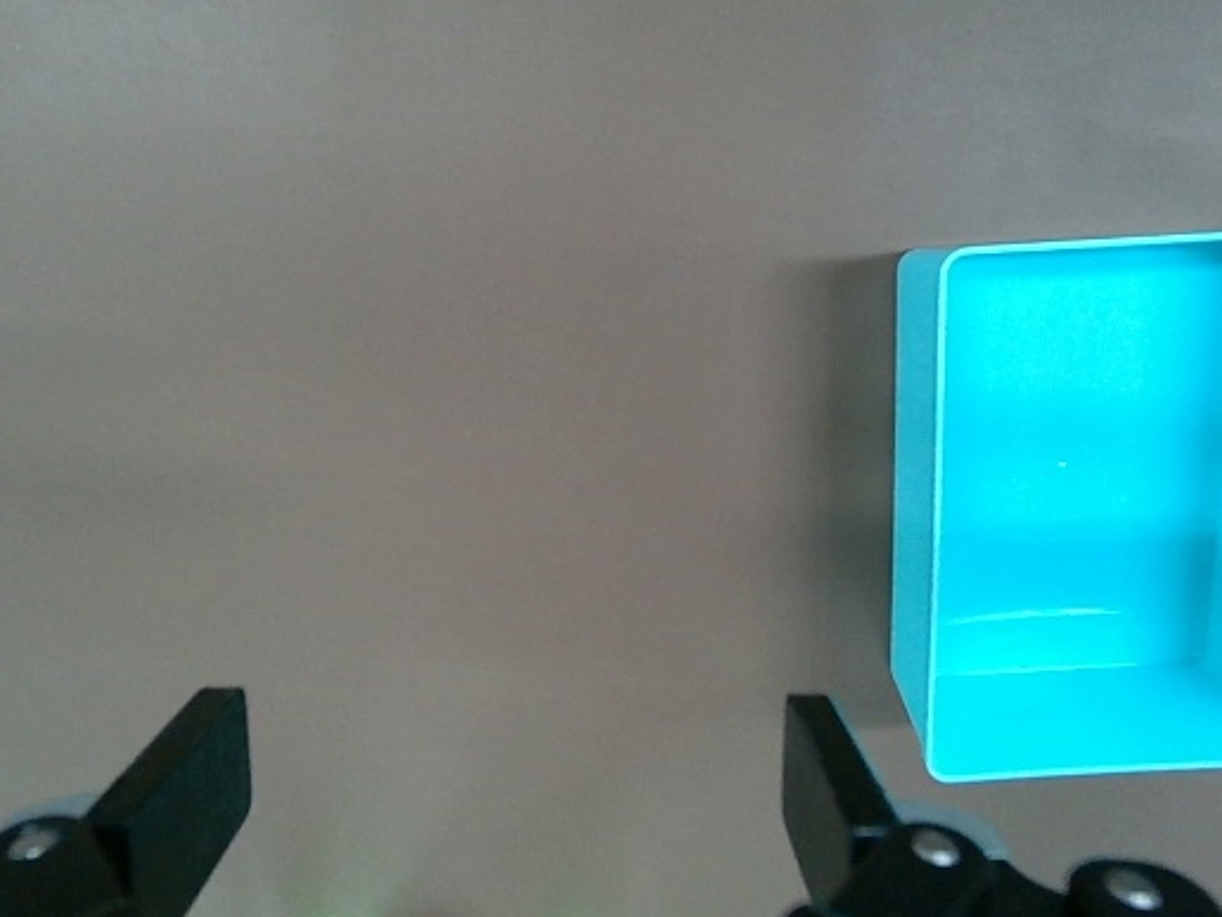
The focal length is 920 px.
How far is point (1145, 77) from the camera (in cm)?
55.3
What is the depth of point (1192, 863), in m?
0.679
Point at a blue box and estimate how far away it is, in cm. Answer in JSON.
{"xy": [1114, 603], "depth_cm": 63.1}
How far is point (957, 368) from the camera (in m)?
0.593
